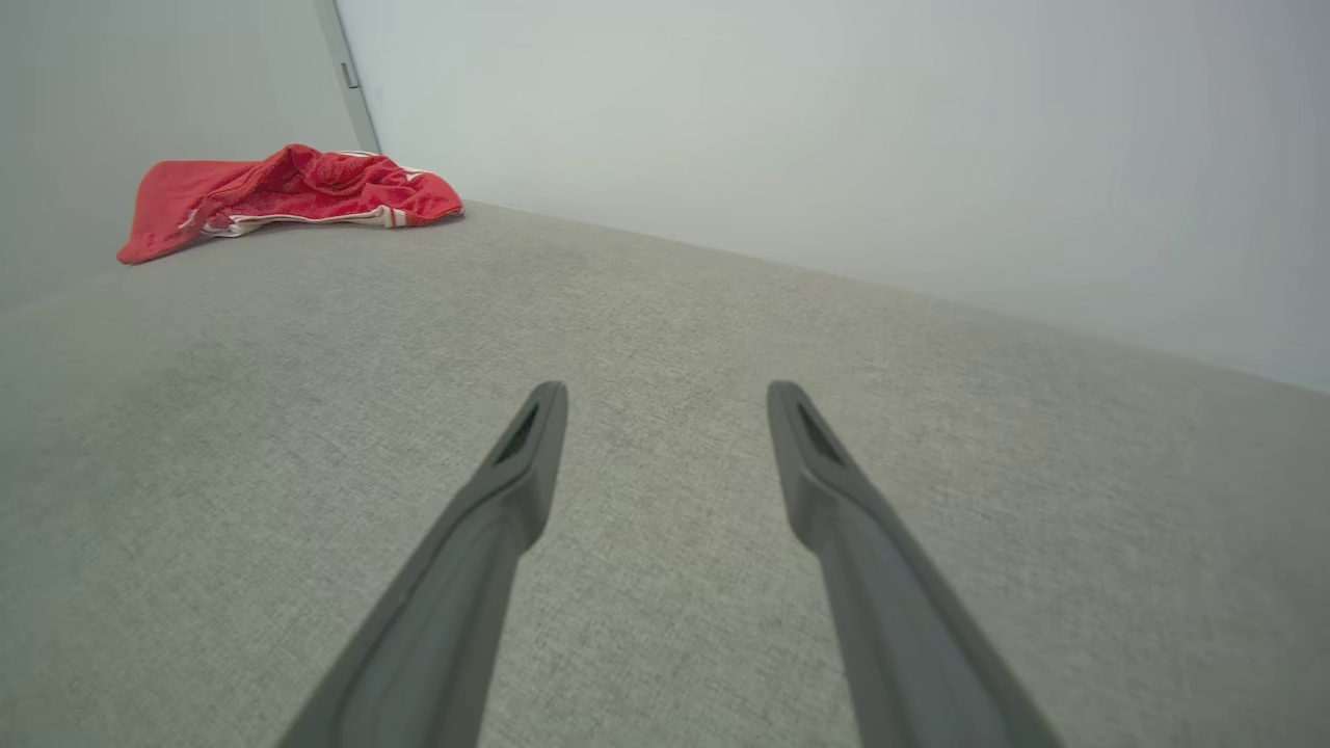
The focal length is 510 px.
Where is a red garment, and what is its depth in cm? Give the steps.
Pixel: (205, 198)
Edge pixels: (135, 214), (433, 174)
Span in pixels = √((433 − 135)² + (214 − 174)²) = 301 px
Actual span ≈ 27.4 cm
Distance = focal length × actual span ÷ span in pixels = 510 × 27.4 ÷ 301 = 46.4 cm
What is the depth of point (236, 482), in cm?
22.0
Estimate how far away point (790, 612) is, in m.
0.171
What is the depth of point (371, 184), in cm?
47.1
